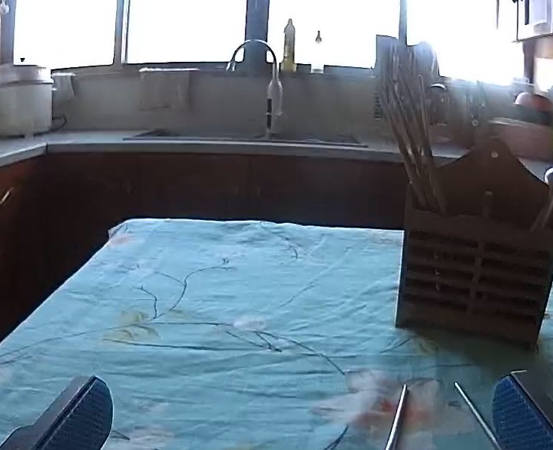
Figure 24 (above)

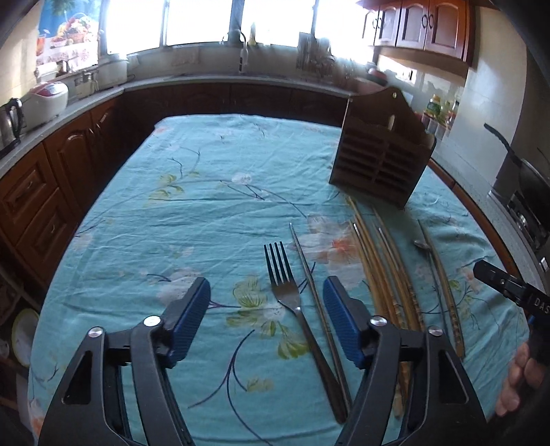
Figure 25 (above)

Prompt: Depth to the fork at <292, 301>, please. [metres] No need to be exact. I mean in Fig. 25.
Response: The camera is 0.18 m from the fork at <292, 301>.

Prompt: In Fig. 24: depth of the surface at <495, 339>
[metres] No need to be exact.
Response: Approximately 0.39 m.

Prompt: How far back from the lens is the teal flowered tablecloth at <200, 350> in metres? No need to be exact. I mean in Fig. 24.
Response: Close to 0.37 m.

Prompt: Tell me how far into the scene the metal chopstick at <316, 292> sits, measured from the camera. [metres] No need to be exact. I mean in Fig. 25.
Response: The camera is 0.19 m from the metal chopstick at <316, 292>.

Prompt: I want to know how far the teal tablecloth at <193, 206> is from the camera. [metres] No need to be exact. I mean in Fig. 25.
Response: I'd say 0.25 m.

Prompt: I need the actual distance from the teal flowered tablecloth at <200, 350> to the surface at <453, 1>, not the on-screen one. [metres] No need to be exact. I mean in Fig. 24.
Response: Looks like 2.12 m.

